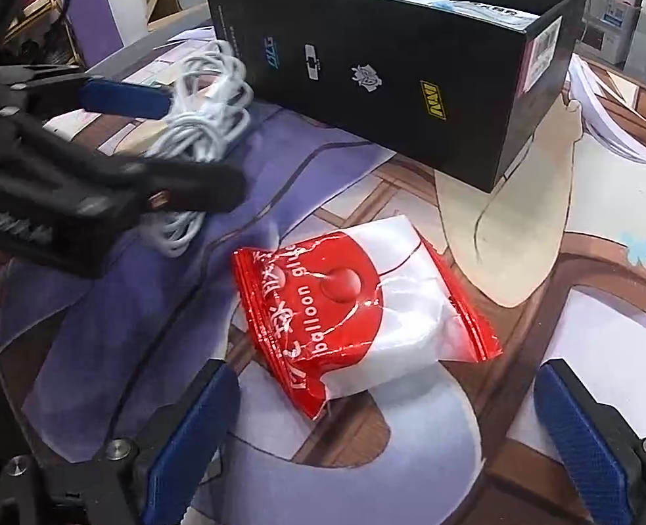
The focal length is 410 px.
Depth reading at the point at (570, 407) (millimetres)?
Answer:
Approx. 79 millimetres
Depth reading at the point at (447, 520) (millimetres)?
Answer:
Approx. 92 millimetres
Depth reading at the point at (154, 315) (millimetres)?
Answer:
Approx. 145 millimetres
Depth reading at the point at (205, 393) (millimetres)?
Answer:
Approx. 96 millimetres
Depth reading at the point at (85, 165) (millimetres)?
Answer:
Approx. 101 millimetres
Depth reading at the point at (326, 293) (millimetres)?
Answer:
Approx. 114 millimetres
distance camera the point at (506, 148)
Answer in millimetres.
Answer:
Approx. 142 millimetres
need distance the point at (154, 315) to the point at (205, 393)
Answer in millimetres.
Answer:
Approx. 62 millimetres
